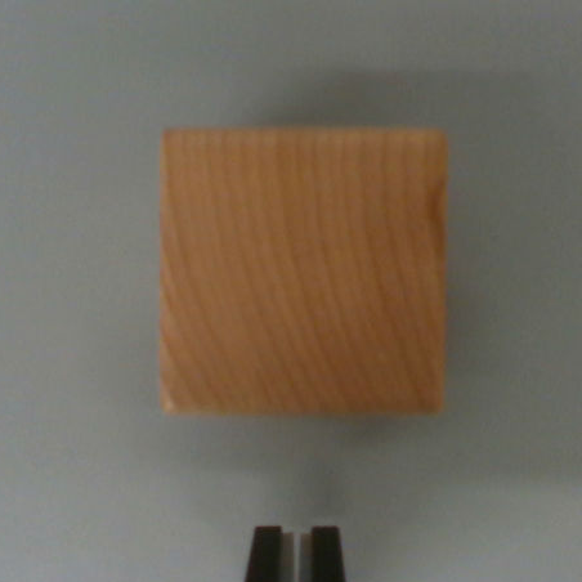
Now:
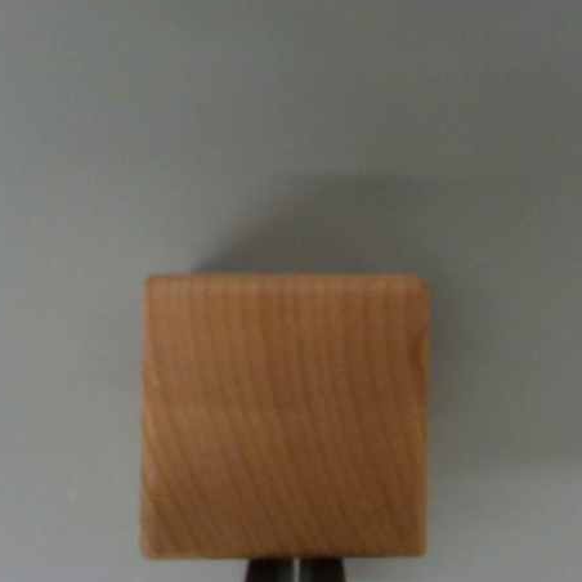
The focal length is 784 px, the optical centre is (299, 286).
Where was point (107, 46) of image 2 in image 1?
out of view
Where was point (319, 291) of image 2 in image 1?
moved
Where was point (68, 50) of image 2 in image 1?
out of view
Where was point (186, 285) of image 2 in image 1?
moved
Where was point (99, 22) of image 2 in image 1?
out of view
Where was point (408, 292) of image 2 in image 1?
moved
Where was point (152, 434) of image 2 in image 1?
moved
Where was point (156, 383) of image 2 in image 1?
moved
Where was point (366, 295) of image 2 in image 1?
moved
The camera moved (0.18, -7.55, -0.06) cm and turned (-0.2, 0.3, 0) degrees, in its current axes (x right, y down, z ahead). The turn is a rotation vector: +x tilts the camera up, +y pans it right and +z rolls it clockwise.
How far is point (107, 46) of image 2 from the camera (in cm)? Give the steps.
Match in image 1: out of view, so can't triangulate
Depth ≈ 16.1 cm
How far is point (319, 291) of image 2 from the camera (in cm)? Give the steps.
Match in image 1: it moved, so can't triangulate
Depth ≈ 11.8 cm
